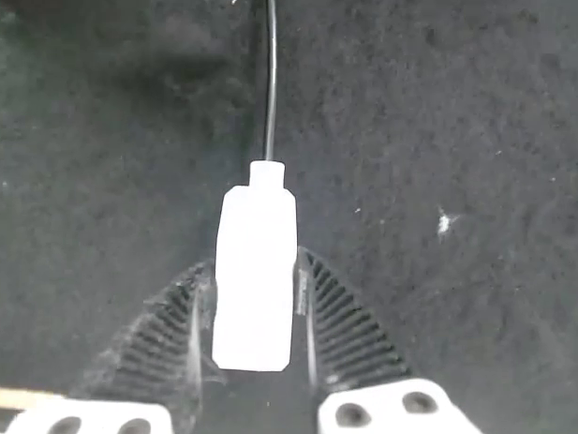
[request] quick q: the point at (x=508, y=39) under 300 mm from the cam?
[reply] Yes.
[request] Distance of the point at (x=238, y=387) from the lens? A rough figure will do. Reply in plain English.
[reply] That's 158 mm.
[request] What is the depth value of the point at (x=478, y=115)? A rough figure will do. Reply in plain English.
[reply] It's about 153 mm away.
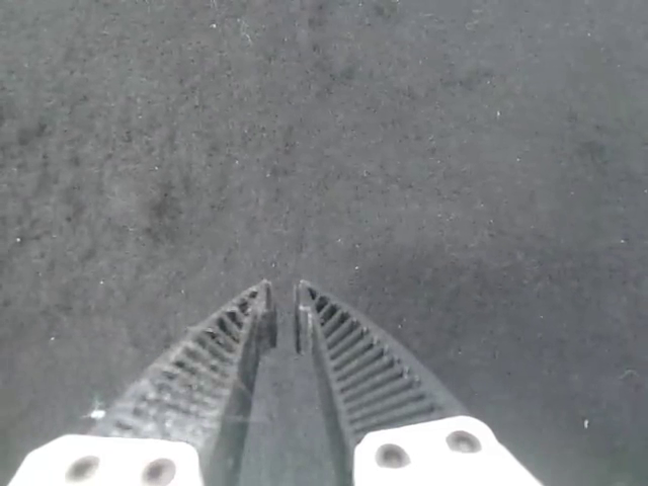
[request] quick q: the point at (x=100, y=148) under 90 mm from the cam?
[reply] No.
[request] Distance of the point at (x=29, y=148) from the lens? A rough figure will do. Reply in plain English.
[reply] That's 186 mm.
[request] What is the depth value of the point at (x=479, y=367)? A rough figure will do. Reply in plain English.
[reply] It's about 160 mm away.
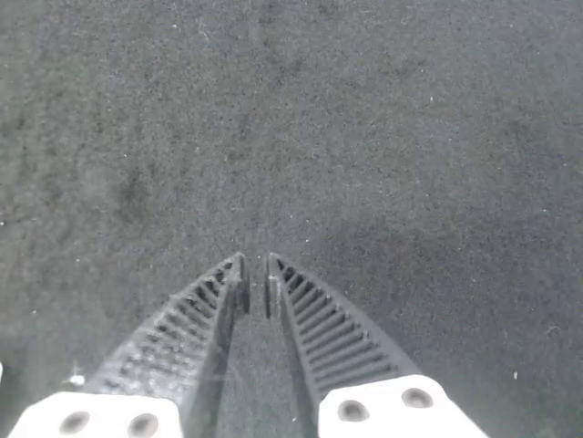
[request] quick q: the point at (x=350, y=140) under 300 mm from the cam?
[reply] Yes.
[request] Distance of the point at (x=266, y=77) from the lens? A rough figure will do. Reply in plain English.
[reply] That's 189 mm.
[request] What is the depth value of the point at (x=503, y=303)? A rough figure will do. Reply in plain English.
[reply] It's about 161 mm away.
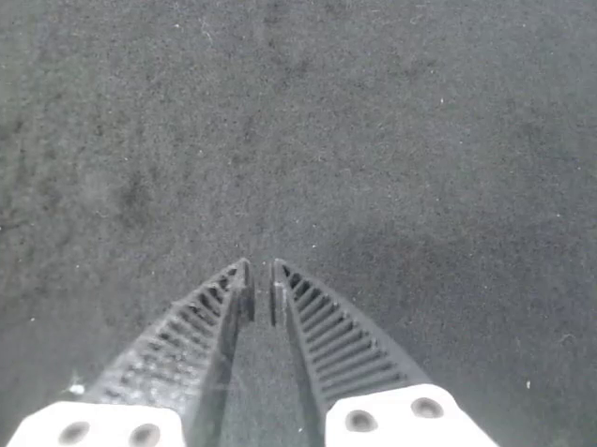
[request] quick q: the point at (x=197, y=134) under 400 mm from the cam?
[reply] Yes.
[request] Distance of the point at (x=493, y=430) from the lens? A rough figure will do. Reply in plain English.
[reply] That's 154 mm.
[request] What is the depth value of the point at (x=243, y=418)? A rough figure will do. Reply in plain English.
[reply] It's about 157 mm away.
